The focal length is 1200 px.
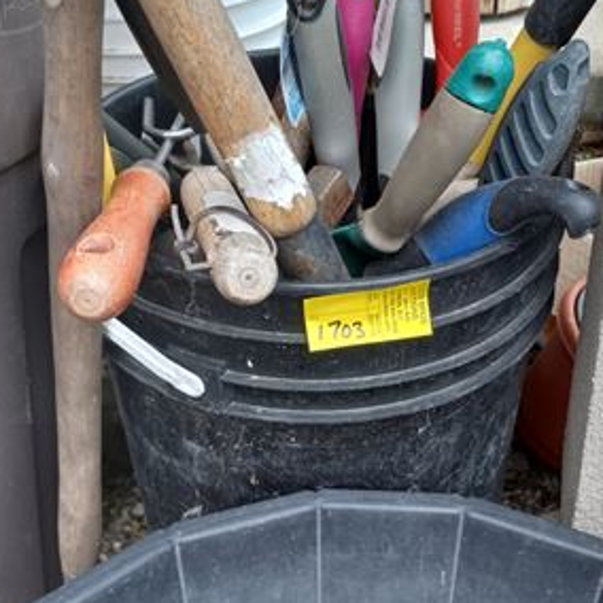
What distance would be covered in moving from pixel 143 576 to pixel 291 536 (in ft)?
0.38

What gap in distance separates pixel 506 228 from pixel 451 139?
8 cm

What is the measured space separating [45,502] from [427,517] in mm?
423

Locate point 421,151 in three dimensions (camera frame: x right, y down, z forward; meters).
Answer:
(0.09, -0.11, 0.86)

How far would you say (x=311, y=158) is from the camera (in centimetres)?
101

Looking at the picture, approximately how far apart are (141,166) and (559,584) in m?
0.43

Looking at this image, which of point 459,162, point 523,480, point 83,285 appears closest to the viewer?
point 83,285

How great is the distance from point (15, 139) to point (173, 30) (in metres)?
0.26

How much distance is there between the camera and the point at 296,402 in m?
0.89

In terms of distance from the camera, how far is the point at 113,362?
986mm

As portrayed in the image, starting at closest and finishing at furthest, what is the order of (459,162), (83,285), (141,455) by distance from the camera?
(83,285)
(459,162)
(141,455)

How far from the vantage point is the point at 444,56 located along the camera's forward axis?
106cm

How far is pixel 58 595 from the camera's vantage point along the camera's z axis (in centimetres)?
82

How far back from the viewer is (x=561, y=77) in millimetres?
902

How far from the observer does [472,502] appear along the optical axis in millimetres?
899

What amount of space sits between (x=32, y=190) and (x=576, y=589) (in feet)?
1.79

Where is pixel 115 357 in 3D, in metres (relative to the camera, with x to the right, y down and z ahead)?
(-0.15, 0.05, 0.97)

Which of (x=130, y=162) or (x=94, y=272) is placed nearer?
(x=94, y=272)

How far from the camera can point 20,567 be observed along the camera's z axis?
3.73 feet

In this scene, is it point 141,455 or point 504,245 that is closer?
point 504,245

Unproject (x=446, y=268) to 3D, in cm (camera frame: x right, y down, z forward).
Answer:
(10, -2, 84)

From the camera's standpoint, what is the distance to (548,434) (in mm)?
1377

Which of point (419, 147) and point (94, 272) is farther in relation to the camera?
point (419, 147)
